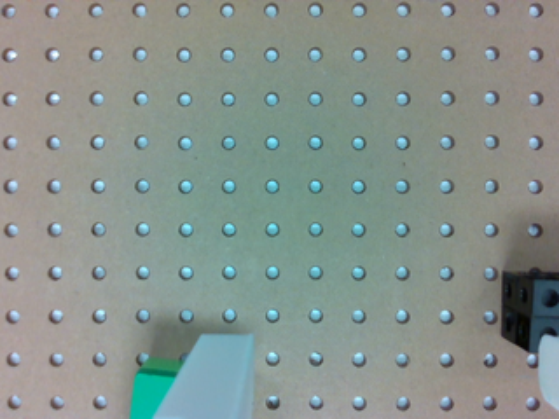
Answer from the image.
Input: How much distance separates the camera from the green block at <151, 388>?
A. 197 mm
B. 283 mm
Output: B
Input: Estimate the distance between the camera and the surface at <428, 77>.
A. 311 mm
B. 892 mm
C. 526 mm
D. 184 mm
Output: A
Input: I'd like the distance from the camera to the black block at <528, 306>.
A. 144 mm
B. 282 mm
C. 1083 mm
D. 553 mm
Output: B
